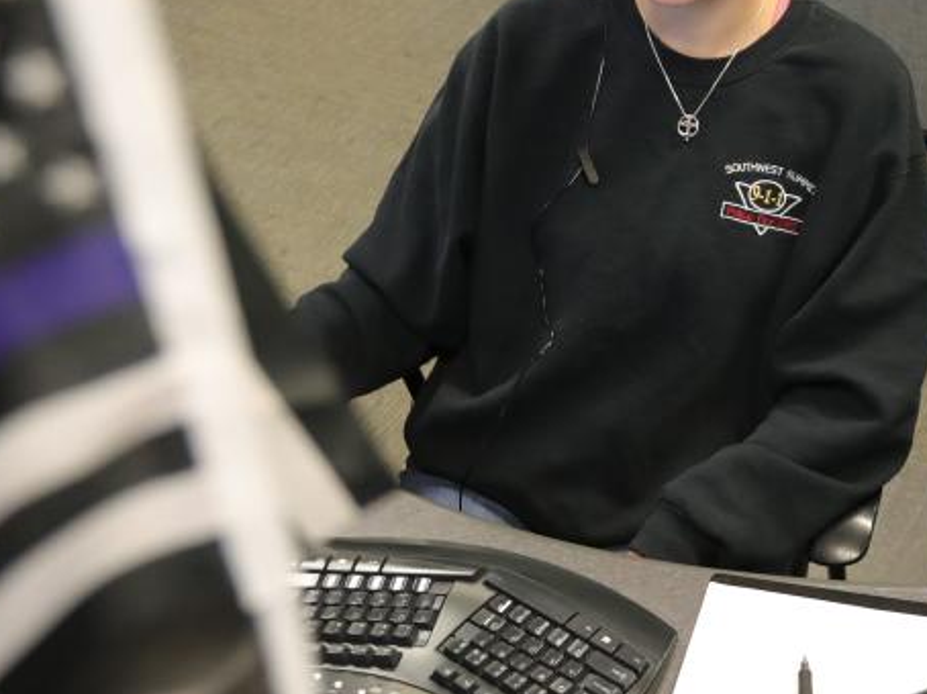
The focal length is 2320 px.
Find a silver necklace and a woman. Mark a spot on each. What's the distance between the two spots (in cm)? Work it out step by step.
Silver necklace: at (693, 113), depth: about 228.7 cm
Woman: at (658, 207), depth: about 230.6 cm
Offset in the image plane: about 9.8 cm
Depth offset = 230.6 - 228.7 = 1.9 cm
Distance = sqrt(offset in the image plane^2 + depth offset^2) = sqrt(9.8^2 + 1.9^2) = 10.0 cm
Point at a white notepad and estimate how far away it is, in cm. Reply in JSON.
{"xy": [766, 686], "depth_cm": 188.2}
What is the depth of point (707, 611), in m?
1.95
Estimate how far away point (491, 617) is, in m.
1.89
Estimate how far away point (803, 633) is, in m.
1.92
